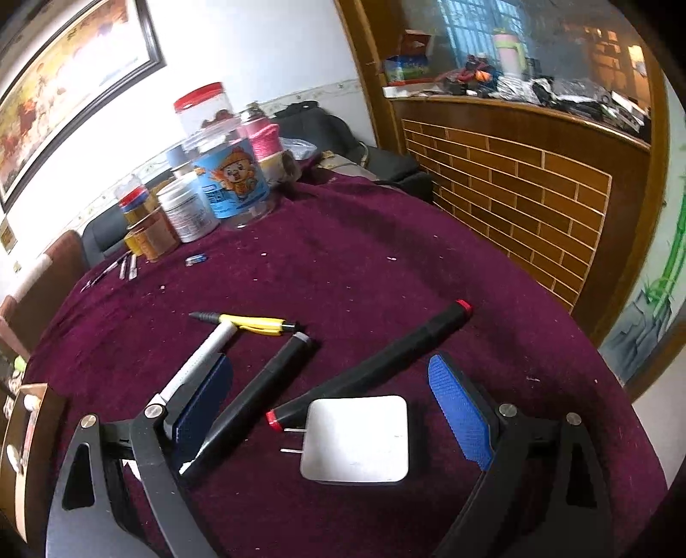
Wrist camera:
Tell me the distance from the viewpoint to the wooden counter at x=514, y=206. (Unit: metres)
0.619 metres
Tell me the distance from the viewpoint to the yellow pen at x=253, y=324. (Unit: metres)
0.206 metres
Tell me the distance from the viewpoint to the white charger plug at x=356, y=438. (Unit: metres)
0.107 metres
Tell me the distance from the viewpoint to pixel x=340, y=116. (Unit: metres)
1.457 metres
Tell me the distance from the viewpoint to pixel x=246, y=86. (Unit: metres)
1.191 metres
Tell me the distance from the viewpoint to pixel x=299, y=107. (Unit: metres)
1.282 metres
